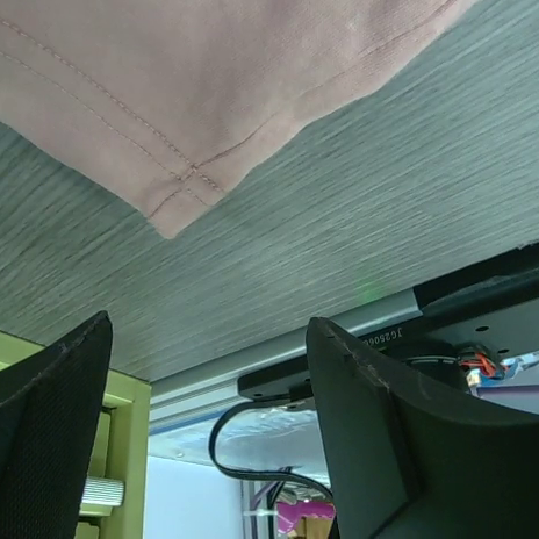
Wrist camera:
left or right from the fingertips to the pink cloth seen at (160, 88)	Left
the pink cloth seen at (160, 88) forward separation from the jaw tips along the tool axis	0.028 m
